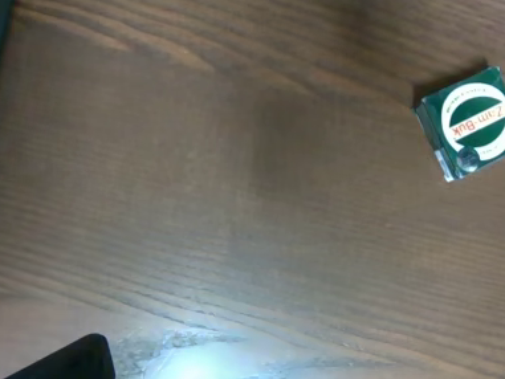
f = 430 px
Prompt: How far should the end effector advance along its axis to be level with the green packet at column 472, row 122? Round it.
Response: around 0.23 m

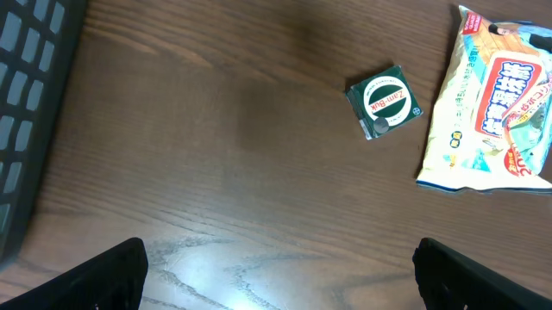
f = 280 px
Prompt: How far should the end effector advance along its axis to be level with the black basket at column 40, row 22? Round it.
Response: around 0.18 m

